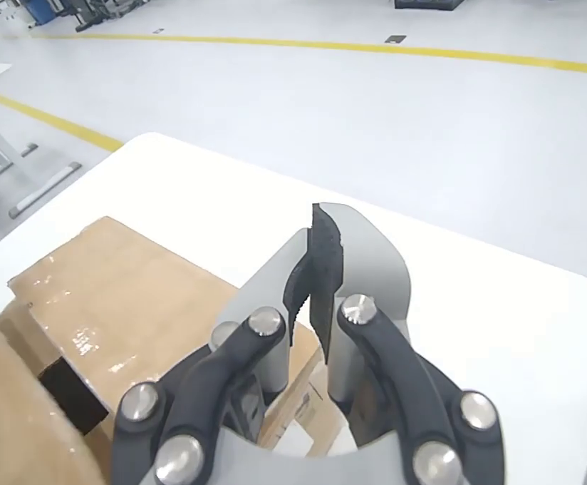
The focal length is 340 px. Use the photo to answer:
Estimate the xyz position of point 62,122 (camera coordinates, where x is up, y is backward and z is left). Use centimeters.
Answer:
(90.1, -260.5, 175.7)

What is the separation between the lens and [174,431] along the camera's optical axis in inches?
2.52

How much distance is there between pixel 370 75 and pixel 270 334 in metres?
2.157

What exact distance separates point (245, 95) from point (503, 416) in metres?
2.196

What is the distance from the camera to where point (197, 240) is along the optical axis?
1.909 feet

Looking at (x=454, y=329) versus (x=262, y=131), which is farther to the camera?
(x=262, y=131)

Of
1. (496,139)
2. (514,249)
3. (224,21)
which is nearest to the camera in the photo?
(514,249)

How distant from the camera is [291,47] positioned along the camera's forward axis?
2452 millimetres

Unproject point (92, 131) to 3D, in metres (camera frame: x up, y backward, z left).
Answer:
(0.751, -2.363, 1.381)

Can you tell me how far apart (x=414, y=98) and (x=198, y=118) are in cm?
128.1

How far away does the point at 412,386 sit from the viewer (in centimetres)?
6.9

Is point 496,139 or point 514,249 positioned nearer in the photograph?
point 514,249

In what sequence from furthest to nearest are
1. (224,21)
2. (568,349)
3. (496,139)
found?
(224,21) > (496,139) > (568,349)

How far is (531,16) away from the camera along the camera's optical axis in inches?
76.36

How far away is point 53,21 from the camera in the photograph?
5.015m

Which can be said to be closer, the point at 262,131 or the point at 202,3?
the point at 262,131

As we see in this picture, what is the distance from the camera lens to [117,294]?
1.054ft

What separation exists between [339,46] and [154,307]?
2.458m

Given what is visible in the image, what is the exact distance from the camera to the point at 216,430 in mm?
65

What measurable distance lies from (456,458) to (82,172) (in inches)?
94.05

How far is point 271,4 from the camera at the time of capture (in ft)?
10.464

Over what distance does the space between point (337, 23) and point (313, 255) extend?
2.948 metres

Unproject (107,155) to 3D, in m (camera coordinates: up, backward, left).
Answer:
(0.522, -2.097, 1.131)
